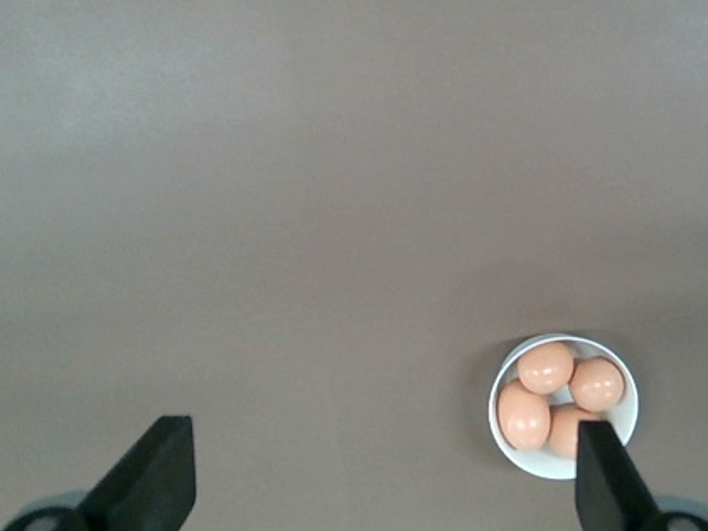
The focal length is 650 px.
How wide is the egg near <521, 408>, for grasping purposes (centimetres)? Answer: 4.0 cm
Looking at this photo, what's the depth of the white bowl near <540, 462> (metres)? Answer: 0.518 m
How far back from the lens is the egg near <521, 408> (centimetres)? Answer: 51.3 cm
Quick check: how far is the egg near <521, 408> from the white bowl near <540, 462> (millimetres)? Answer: 48 mm
